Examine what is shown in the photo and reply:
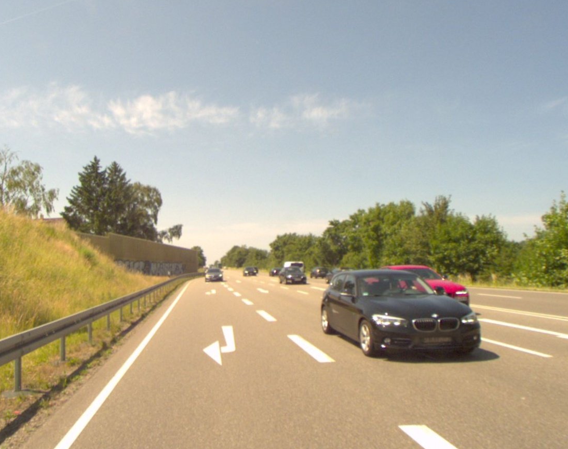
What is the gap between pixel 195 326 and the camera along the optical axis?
13127 millimetres

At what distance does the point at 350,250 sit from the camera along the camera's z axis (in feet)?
262

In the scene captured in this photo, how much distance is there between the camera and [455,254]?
133 ft

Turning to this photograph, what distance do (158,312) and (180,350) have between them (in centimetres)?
841

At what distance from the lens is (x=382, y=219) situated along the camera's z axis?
193ft

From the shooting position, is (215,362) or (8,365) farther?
(215,362)

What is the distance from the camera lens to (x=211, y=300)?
22271 millimetres

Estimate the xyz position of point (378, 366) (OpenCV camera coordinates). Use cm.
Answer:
(145, 234, 792)

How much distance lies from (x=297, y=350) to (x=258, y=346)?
0.93 meters

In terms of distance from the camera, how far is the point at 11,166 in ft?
169

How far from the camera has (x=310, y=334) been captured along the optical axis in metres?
11.5

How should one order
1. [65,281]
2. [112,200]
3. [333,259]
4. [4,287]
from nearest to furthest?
[4,287] < [65,281] < [112,200] < [333,259]

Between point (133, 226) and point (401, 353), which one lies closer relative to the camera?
point (401, 353)

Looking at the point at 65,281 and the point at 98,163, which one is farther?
the point at 98,163

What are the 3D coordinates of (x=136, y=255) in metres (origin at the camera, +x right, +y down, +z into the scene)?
(-17.99, 3.71, 54.04)

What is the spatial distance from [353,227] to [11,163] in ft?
149

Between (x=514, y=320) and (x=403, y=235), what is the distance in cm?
3411

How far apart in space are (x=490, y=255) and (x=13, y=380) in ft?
129

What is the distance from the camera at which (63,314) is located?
41.5ft

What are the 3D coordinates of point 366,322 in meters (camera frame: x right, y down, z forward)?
(1.36, 1.78, 8.70)

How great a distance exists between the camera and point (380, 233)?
5690 cm

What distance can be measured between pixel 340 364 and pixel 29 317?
8604 mm

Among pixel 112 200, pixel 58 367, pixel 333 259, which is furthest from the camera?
pixel 333 259
